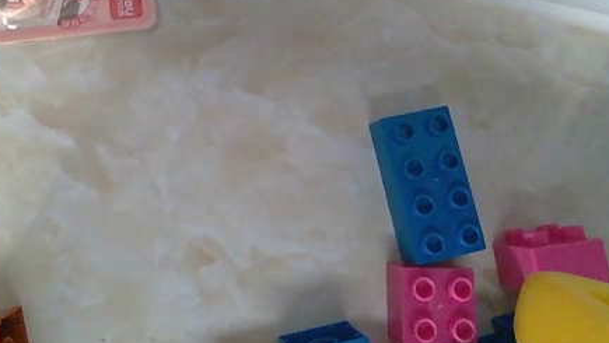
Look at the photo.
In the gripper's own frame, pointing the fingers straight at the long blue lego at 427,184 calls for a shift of 7.9 centimetres to the right and 6.5 centimetres down.
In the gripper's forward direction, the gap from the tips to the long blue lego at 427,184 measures 12.6 centimetres.
